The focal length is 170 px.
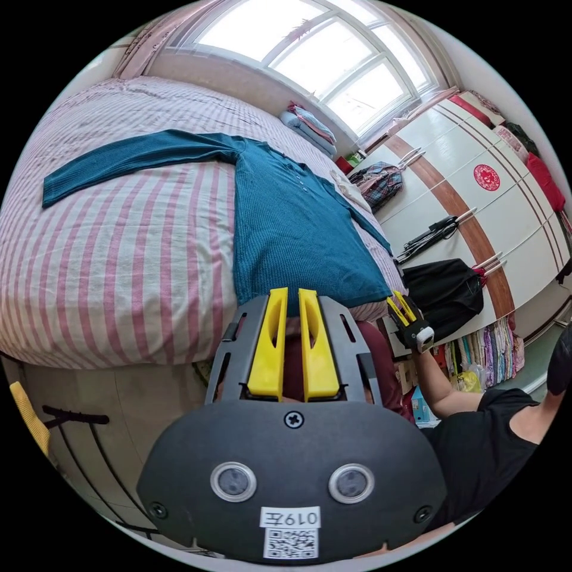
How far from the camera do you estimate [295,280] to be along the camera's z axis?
0.372 m

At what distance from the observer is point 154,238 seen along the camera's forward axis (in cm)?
22.5

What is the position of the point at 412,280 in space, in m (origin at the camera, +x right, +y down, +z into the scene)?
(1.449, -0.097, 1.646)

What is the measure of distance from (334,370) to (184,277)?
0.264m

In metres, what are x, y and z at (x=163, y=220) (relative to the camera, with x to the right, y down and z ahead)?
(-0.232, -0.128, 0.246)

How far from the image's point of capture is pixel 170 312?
219 mm

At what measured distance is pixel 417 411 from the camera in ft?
4.328

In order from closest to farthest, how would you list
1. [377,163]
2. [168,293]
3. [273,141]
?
[168,293], [273,141], [377,163]

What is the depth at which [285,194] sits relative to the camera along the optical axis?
538 mm

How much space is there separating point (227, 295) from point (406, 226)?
2446 millimetres

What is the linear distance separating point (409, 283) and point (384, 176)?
1.499m

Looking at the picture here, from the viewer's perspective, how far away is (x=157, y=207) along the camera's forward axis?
0.796ft

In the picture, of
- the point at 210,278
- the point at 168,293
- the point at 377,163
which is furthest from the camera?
the point at 377,163

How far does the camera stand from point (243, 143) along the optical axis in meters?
0.549

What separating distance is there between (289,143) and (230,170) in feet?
3.177

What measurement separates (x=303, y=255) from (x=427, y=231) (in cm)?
216.0

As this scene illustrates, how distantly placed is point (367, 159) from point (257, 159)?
110.45 inches

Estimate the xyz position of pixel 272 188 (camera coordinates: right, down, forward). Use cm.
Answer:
(-5.2, -33.7, 50.3)

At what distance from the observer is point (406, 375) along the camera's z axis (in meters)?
1.678

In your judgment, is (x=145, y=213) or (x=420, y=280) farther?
(x=420, y=280)

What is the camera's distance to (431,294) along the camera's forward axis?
1467mm

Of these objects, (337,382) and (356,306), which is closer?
(337,382)

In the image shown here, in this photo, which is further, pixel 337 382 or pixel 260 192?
pixel 260 192
